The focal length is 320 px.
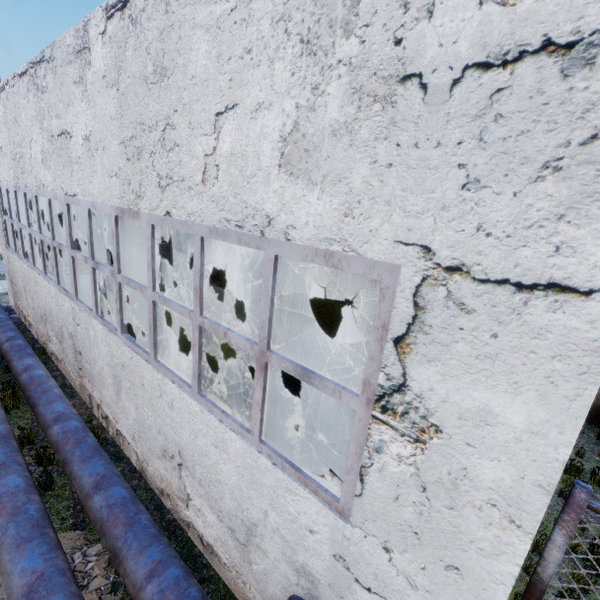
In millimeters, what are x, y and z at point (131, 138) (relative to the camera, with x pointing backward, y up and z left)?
(-4614, 2339, 2440)

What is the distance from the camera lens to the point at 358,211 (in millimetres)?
2441

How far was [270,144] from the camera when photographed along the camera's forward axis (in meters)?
2.92

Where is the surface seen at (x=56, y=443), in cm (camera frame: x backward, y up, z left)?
(-548, -250, 423)

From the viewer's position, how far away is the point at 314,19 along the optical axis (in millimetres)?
2455

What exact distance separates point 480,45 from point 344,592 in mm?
4600

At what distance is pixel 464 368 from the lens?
210 centimetres

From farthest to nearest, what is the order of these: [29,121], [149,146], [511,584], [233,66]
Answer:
[29,121], [149,146], [233,66], [511,584]

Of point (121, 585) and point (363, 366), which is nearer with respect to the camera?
point (121, 585)

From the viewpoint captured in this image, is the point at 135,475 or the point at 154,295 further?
the point at 135,475

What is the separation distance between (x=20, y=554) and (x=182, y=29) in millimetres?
6294

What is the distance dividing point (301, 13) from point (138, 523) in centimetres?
590

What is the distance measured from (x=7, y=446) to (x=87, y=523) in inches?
72.4

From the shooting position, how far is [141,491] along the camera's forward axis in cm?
603

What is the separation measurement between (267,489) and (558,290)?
11.6ft

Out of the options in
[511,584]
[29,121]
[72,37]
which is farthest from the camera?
[29,121]

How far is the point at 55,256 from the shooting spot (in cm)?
837

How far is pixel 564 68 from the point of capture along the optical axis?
159 centimetres

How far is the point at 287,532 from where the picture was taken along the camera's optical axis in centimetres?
358

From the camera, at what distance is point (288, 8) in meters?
2.59

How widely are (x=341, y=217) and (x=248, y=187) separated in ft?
3.85

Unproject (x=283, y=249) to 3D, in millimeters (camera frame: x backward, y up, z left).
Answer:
(-3050, 489, 156)

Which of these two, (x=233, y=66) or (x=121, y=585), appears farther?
(x=121, y=585)
